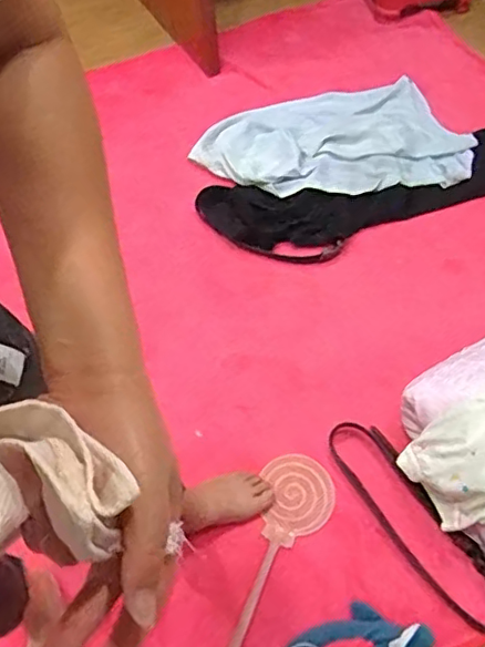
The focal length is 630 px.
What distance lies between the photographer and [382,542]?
1174mm

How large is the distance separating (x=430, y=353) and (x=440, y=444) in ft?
1.218

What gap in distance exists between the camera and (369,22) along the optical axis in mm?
1941

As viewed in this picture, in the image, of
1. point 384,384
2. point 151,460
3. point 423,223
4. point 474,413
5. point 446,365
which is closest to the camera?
point 151,460

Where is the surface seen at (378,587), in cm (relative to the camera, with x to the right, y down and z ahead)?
(23.3, 45.3, 112.8)

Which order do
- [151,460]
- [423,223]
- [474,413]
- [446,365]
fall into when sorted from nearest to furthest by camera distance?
[151,460], [474,413], [446,365], [423,223]

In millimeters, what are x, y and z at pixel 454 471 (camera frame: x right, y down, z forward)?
(348, 240, 1061)

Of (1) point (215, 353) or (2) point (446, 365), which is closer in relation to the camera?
(2) point (446, 365)

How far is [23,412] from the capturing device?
0.321 meters

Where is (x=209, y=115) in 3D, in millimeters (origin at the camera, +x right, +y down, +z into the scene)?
(-95, -602, 1767)

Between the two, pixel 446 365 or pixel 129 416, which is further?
pixel 446 365

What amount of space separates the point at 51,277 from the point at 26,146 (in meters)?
0.075

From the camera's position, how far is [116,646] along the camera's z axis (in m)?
0.345

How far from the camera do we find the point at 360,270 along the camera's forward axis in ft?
4.888

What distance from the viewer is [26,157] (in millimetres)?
344

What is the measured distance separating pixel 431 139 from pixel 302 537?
1.074 meters

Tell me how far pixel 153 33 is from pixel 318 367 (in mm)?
1251

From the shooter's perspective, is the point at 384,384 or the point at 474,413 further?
the point at 384,384

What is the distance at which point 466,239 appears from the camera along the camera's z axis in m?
1.549

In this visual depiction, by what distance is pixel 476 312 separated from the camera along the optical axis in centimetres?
149.9

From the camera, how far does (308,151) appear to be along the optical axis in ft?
5.465

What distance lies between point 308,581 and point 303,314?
55.9 cm

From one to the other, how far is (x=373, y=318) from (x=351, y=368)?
0.473ft
